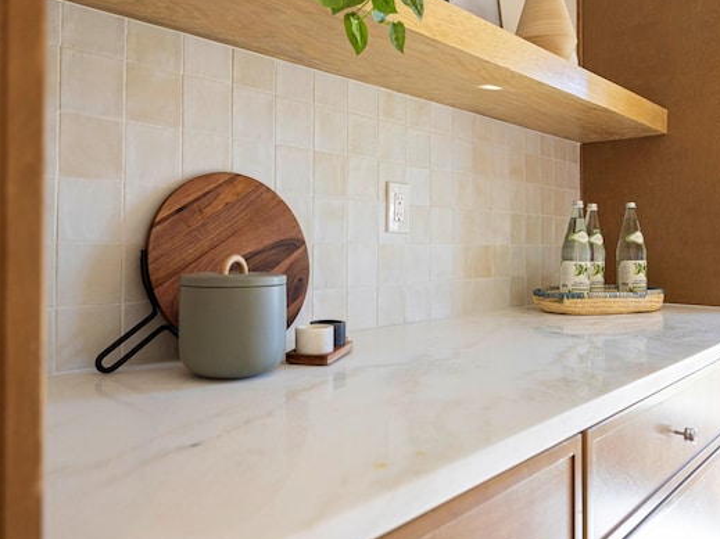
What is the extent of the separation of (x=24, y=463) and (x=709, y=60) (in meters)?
2.06

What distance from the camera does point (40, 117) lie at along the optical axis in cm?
27

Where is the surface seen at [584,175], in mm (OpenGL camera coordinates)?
(796, 334, -2019)

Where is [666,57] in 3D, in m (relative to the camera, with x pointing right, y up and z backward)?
(0.98, 0.68, -1.83)

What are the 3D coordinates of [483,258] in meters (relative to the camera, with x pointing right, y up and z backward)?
(0.34, 0.03, -1.57)

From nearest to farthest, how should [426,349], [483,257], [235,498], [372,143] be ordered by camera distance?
[235,498], [426,349], [372,143], [483,257]

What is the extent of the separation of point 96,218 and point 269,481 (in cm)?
57

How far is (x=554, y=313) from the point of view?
1553mm

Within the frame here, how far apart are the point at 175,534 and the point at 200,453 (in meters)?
0.14

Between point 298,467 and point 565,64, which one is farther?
point 565,64

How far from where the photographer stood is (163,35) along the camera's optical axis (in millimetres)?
920

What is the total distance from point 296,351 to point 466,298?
73 cm

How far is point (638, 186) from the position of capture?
192 cm

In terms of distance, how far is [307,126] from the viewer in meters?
1.13

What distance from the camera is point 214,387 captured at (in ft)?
2.42

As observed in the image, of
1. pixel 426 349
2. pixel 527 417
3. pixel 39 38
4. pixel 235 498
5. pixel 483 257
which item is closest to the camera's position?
pixel 39 38

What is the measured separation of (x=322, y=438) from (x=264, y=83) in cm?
74

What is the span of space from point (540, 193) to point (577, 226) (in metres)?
0.21

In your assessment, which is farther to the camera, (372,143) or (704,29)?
(704,29)

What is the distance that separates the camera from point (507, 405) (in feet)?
2.17

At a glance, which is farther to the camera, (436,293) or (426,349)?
(436,293)

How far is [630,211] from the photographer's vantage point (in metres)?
1.72

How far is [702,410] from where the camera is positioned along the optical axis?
1041 millimetres
